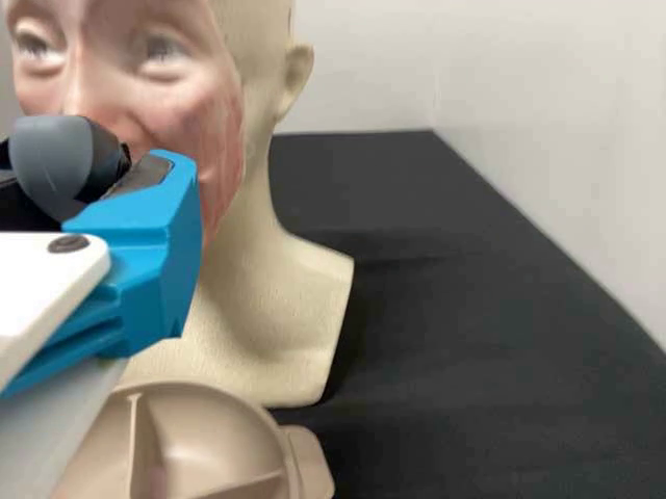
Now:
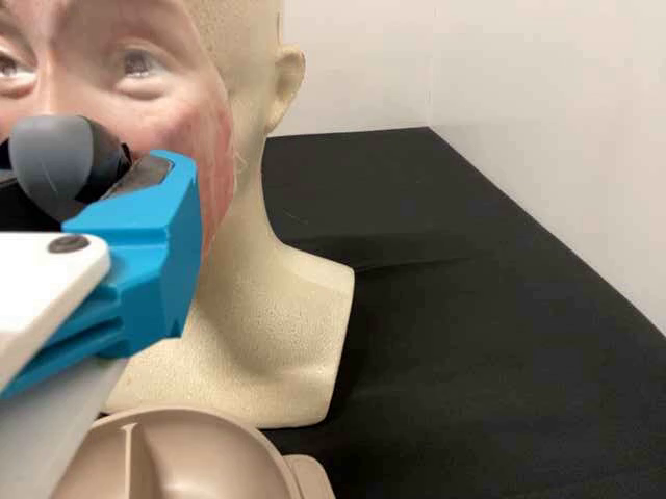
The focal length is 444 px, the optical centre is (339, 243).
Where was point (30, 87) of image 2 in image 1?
[59, 68]
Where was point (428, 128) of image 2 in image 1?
[432, 130]
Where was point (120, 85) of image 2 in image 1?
[143, 68]
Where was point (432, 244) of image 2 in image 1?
[431, 241]
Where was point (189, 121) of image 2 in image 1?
[205, 104]
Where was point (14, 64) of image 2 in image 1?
[44, 46]
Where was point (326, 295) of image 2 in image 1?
[325, 282]
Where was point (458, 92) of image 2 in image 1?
[463, 95]
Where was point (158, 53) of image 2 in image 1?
[179, 38]
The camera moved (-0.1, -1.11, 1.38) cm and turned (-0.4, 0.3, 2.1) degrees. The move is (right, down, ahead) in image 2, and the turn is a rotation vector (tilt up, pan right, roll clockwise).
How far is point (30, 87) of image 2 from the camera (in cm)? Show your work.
Same point in image 1: (59, 68)
Lens distortion: small
Without the rotation = (59, 68) rotated by (0.4, -0.3, -2.1) degrees = (49, 74)
Disparity in x = 49 - 30 = 19 px
Pixels from centre = 49 - 339 = -290 px
Depth = (focal length * move right - pixels from centre * move ahead) / disparity = (444 * (-0.1) - (-290) * 1.38) / 19 = (-44.4 - (-400.2)) / 19 = 355.8 / 19 = 18.7 cm
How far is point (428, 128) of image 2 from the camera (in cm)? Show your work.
Same point in image 1: (432, 130)
Lens distortion: small
Without the rotation = (432, 130) rotated by (0.4, -0.3, -2.1) degrees = (425, 124)
Disparity in y = 124 - 128 = -4 px, too small to triangulate
Depth by eye: about 90.1 cm
